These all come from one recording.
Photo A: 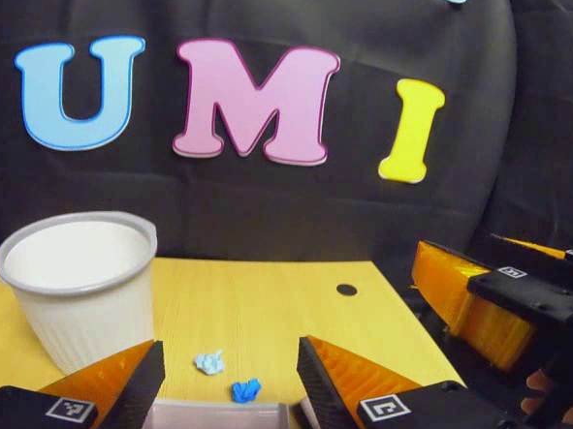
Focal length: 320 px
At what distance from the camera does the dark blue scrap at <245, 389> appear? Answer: It's 15.0 in away.
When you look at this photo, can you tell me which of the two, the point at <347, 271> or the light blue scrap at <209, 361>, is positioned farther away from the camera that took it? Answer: Looks like the point at <347, 271>.
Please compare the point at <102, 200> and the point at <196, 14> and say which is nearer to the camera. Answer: The closer one is the point at <196, 14>.
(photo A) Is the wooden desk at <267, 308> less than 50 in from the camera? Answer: yes
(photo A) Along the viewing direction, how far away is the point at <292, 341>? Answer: Roughly 20.5 in from the viewpoint.
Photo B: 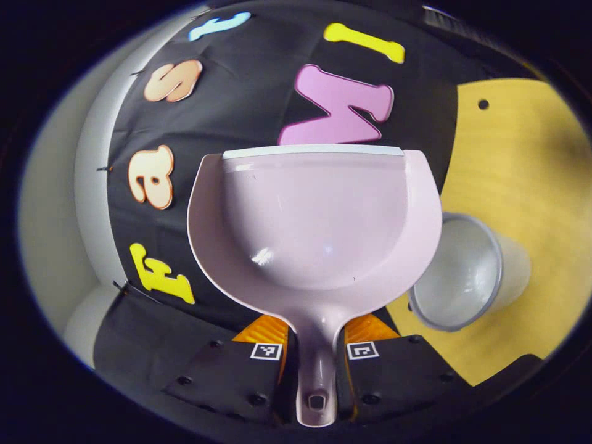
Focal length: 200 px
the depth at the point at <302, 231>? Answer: Around 5.5 in.
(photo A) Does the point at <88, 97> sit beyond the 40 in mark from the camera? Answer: no
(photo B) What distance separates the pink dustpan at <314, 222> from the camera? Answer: The camera is 5.5 in from the pink dustpan at <314, 222>.
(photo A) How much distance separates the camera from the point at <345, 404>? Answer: Roughly 3.4 in.
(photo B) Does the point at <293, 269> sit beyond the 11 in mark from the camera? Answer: no
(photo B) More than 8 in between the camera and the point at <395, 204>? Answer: no
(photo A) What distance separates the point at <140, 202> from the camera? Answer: The camera is 25.2 in from the point at <140, 202>.
